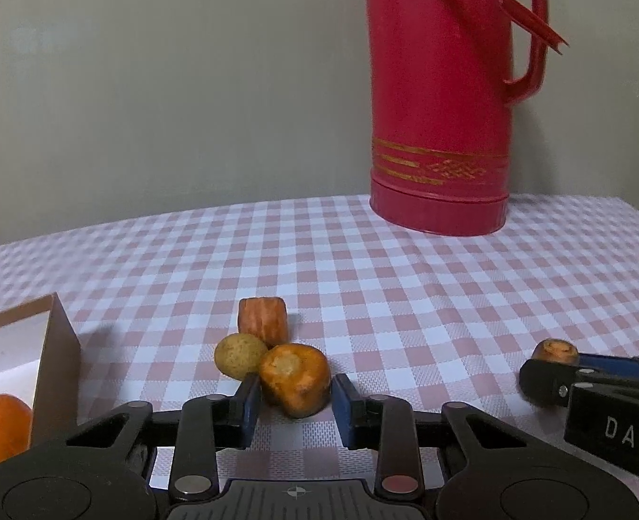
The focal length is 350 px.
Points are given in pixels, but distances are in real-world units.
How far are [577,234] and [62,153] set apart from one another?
66.3 cm

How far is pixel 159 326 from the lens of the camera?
0.218m

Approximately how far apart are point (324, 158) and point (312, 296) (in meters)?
0.236

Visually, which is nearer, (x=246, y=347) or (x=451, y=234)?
(x=246, y=347)

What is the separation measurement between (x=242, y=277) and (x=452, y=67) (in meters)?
0.246

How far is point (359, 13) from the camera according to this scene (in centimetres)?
34.1

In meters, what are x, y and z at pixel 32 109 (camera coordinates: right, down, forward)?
(-0.401, -0.233, 0.345)

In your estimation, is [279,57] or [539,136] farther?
[539,136]

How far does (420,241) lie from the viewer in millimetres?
310

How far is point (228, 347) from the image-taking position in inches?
6.45

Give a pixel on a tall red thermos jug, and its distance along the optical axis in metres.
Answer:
[439,112], 0.274 metres

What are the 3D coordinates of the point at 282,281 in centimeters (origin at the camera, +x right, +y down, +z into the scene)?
(-2.7, 1.6, 26.1)

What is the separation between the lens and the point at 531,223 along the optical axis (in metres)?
0.346

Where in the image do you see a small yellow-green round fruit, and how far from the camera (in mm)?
(240, 361), 159 mm

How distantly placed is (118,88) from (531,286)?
493 mm

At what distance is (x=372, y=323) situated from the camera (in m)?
0.215

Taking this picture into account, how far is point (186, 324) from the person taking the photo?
0.716 feet

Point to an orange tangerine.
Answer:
(2,427)

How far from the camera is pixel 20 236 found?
0.430m

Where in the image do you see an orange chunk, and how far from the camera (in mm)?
[295,380], 138 mm

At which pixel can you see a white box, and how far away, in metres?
(56, 349), 0.149 metres

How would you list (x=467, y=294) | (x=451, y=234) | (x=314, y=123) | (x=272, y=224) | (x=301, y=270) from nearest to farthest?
(x=467, y=294), (x=301, y=270), (x=451, y=234), (x=272, y=224), (x=314, y=123)
